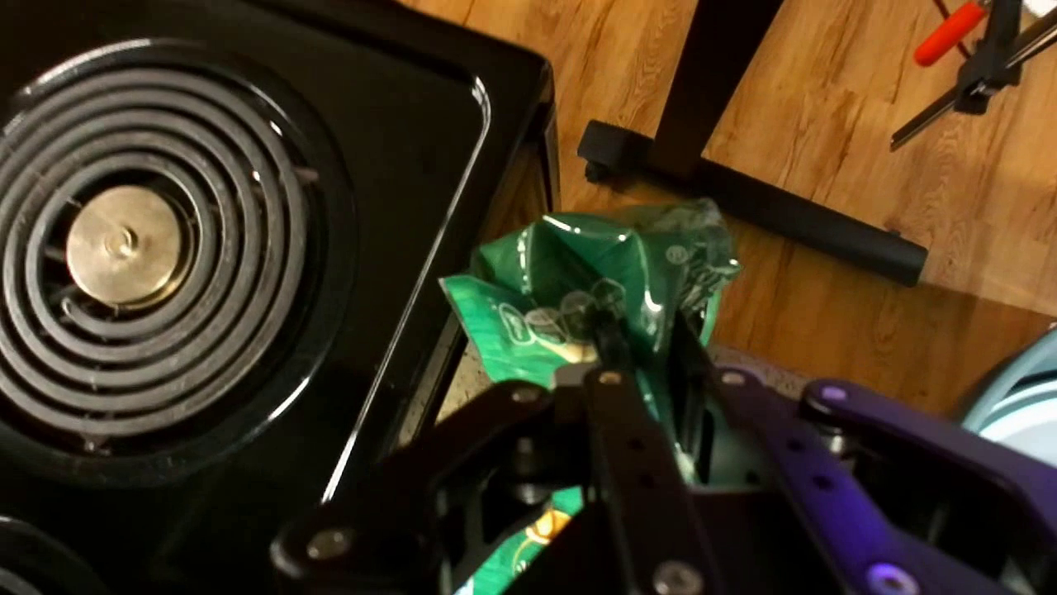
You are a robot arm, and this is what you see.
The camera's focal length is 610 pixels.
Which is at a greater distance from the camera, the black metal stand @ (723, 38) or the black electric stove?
black metal stand
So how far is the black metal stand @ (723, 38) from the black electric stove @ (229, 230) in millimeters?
564
